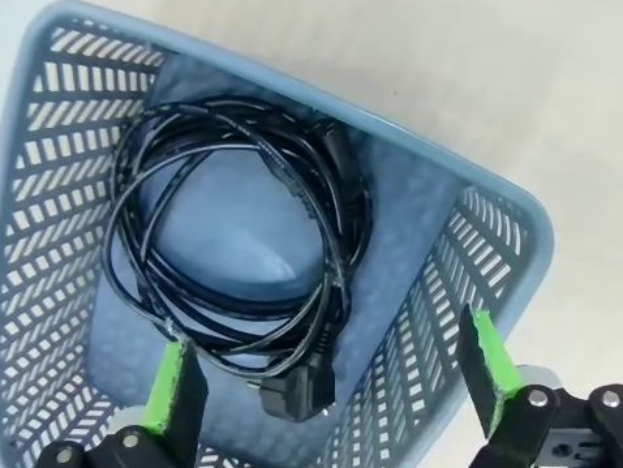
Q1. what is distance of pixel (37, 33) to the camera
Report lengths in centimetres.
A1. 15.5

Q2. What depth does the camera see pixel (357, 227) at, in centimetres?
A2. 27.2

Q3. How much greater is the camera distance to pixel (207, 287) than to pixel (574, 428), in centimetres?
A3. 22.9

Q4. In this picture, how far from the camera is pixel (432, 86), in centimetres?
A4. 25.9

